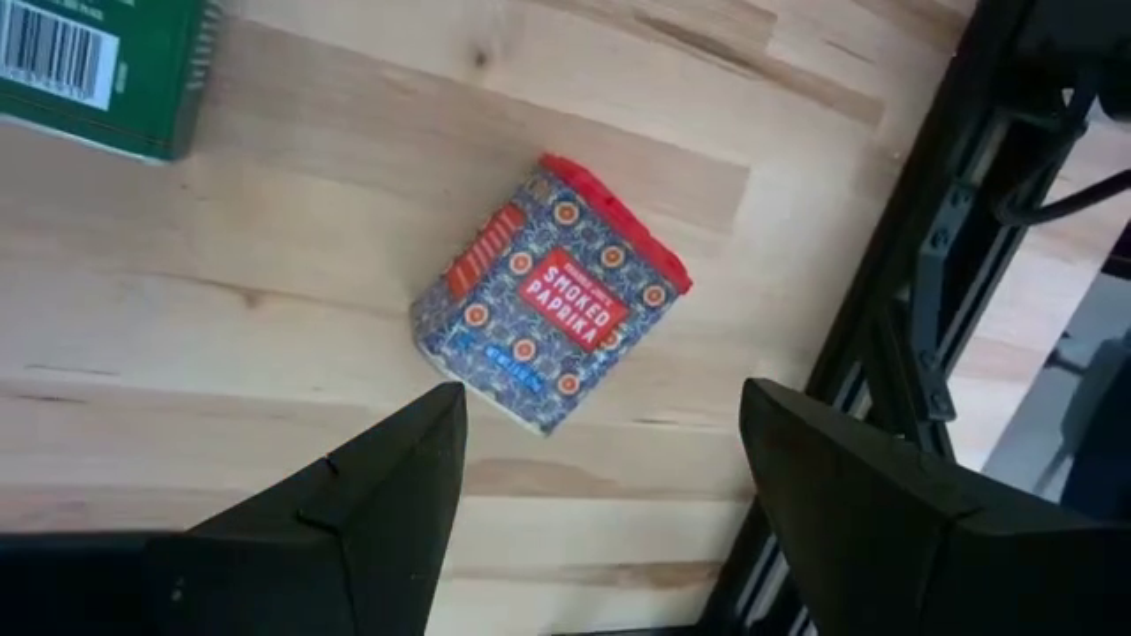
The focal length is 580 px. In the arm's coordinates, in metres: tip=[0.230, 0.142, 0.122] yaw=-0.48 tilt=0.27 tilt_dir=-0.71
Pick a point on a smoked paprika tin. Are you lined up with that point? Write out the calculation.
Smoked paprika tin: at (550, 313)
Spot straight below the gripper: (523, 260)
Error right in the image ≈ 0.009 m
Error up in the image ≈ -0.019 m
Image right, in the arm's axes = (cos(yaw), sin(yaw)) = (cos(-0.48), sin(-0.48)) = (0.887, -0.462)
Image up, in the arm's axes = (-sin(yaw), cos(yaw)) = (0.462, 0.887)
Move = error right × image right + error up × image up = 0.009 × (0.887, -0.462) + (-0.019) × (0.462, 0.887) = (-0.001, -0.021) m
New position = tip + move = (0.230, 0.142) + (-0.001, -0.021) = (0.229, 0.121) m
Distance to move = √((-0.001)² + (-0.021)²) = 0.021 m
Lined up (within 0.02 m)? 0.021 ≥ 0.02, so no
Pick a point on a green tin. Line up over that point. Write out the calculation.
Green tin: at (98, 62)
Spot straight below the gripper: (523, 260)
Error right in the image ≈ -0.108 m
Error up in the image ≈ 0.060 m
Image right, in the arm's axes = (cos(yaw), sin(yaw)) = (cos(-0.48), sin(-0.48)) = (0.887, -0.462)
Image up, in the arm's axes = (-sin(yaw), cos(yaw)) = (0.462, 0.887)
Move = error right × image right + error up × image up = -0.108 × (0.887, -0.462) + 0.060 × (0.462, 0.887) = (-0.068, 0.103) m
New position = tip + move = (0.230, 0.142) + (-0.068, 0.103) = (0.162, 0.245) m
Distance to move = √((-0.068)² + 0.103²) = 0.123 m
Lined up before moving (within 0.02 m)? 0.123 ≥ 0.02, so no
